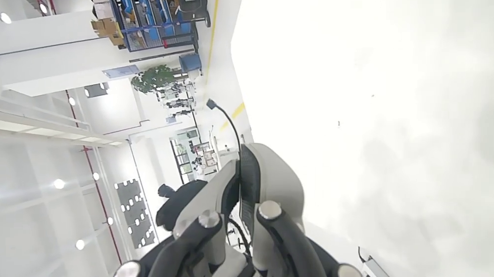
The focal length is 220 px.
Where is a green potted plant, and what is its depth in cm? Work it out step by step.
Location: (159, 77)
Endpoints: (132, 86), (174, 72)
Apparent span = √((174 − 132)² + (86 − 72)²) = 44 px
Physical span ≈ 117.0 cm
Distance = focal length × physical span ÷ apparent span = 220 × 117.0 ÷ 44 = 585.0 cm
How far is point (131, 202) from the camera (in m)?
7.007
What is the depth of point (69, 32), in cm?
484.0
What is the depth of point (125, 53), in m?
5.077
